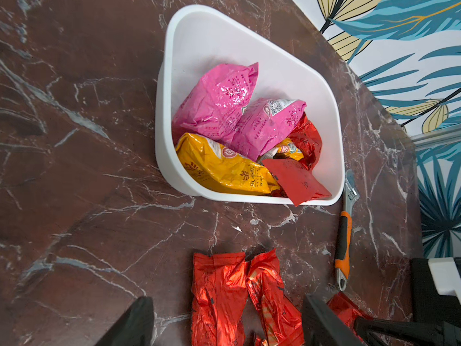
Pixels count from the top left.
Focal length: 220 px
What is the distance that the fingertips are from the red tea bag at pixel column 219, row 290?
=> Estimated at 4.7 inches.
What is the distance that the fingertips are from the pink bag at pixel column 209, row 113?
=> Estimated at 5.7 inches.
